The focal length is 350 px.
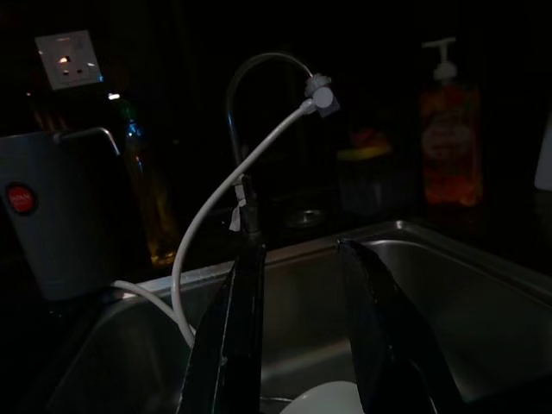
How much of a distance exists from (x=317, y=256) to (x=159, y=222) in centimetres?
24.9

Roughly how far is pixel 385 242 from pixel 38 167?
18.76 inches

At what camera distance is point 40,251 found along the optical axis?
1.498 ft

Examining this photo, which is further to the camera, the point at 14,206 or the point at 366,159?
the point at 366,159

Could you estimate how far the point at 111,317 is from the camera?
1.512ft

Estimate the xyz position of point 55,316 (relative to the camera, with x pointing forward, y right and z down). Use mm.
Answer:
(439, -277, 143)

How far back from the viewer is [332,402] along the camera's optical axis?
42.1 centimetres

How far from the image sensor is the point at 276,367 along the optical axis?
19.55 inches

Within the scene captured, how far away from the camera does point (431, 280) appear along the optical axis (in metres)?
0.47

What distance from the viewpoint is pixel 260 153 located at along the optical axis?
1.506 ft

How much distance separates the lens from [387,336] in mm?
68

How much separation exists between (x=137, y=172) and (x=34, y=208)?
0.14 m

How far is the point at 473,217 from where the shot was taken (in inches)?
19.43

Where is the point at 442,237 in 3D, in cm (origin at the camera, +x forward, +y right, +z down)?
(47.3, 22.4, 4.8)

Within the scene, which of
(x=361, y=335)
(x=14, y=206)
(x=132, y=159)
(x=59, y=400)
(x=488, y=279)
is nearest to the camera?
(x=361, y=335)

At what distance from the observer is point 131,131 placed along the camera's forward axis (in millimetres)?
520

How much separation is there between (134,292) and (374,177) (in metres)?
0.41

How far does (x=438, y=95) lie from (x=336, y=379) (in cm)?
43.4

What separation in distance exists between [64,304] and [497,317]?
1.728 feet

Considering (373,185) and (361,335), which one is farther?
(373,185)

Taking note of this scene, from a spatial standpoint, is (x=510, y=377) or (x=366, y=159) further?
(x=366, y=159)

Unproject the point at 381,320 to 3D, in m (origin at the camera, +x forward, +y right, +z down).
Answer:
(0.071, 0.021, 0.024)

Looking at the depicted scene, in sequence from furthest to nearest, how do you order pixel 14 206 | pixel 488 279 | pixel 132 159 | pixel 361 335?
pixel 132 159
pixel 14 206
pixel 488 279
pixel 361 335
